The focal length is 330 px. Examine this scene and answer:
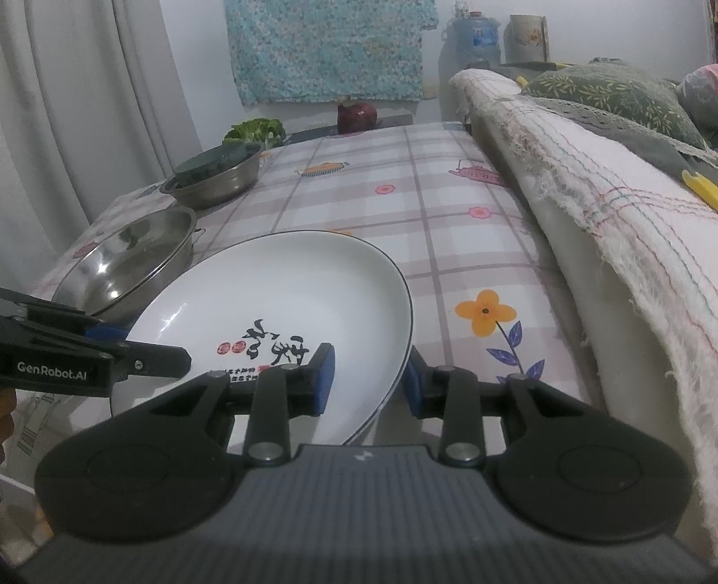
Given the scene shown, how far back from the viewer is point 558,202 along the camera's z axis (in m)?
0.218

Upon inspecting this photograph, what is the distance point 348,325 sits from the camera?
0.573 ft

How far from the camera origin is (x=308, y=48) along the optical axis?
1769mm

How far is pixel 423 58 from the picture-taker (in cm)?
175.3

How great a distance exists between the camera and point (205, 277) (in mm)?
210

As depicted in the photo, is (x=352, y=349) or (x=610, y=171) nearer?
(x=352, y=349)

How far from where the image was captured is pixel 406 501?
0.044 meters

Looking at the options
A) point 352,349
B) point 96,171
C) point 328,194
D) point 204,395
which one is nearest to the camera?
point 204,395

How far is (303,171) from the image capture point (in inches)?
17.73

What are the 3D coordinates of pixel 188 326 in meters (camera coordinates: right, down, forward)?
(-0.112, 0.033, 0.192)

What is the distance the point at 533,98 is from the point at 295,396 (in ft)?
1.568

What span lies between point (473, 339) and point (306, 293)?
101mm

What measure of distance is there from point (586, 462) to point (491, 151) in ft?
1.543

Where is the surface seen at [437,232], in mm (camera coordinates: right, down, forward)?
(60, -35, 268)

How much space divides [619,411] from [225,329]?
8.73 inches

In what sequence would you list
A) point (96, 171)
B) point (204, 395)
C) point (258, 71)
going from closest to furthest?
point (204, 395) < point (96, 171) < point (258, 71)

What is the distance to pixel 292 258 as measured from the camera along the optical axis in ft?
0.692

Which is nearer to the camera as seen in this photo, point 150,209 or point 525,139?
point 525,139

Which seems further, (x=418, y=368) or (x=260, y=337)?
(x=260, y=337)

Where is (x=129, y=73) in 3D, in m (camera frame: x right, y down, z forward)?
(-1.326, -1.136, 1.294)

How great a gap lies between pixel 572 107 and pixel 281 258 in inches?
16.48

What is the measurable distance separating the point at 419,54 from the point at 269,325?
6.895 feet

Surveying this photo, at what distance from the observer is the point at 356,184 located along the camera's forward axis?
1.230 feet
